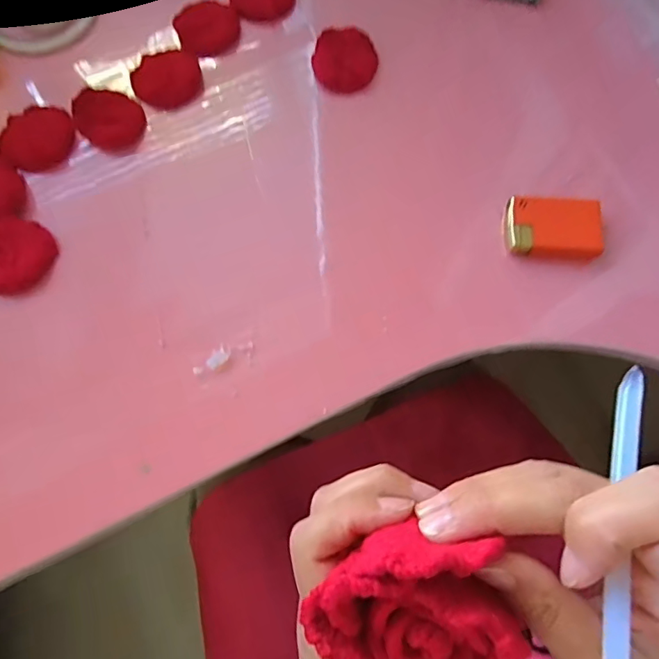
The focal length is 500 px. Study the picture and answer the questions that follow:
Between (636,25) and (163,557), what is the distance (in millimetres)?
1216

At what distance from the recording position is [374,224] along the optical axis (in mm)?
970

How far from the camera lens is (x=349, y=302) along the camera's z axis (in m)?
1.03

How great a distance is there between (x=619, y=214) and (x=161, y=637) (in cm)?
120.0

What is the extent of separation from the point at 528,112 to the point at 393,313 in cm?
43.0

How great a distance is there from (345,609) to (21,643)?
0.97 metres

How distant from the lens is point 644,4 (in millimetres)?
366

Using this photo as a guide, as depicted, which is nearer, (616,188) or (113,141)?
(113,141)

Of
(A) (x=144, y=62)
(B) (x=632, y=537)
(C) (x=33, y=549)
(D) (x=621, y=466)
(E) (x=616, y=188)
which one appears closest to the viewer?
(B) (x=632, y=537)

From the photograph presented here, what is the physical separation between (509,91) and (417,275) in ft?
1.20

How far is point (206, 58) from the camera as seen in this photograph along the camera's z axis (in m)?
0.38

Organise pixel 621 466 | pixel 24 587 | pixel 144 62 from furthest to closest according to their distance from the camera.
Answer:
pixel 24 587 → pixel 144 62 → pixel 621 466

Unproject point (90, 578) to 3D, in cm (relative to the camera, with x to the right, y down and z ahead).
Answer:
(-47.9, 49.7, 99.4)

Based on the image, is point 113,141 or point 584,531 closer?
point 584,531

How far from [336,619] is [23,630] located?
96.8 centimetres

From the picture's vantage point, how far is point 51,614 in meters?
0.91

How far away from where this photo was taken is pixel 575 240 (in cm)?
31.6

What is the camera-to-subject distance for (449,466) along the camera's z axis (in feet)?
1.62

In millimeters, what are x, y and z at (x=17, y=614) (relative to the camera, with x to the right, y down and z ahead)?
(-536, 489, 855)

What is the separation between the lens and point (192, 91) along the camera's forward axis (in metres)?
0.37

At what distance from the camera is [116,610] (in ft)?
3.35

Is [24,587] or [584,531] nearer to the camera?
[584,531]

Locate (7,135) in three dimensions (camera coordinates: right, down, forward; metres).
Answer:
(-0.227, -0.137, 0.347)
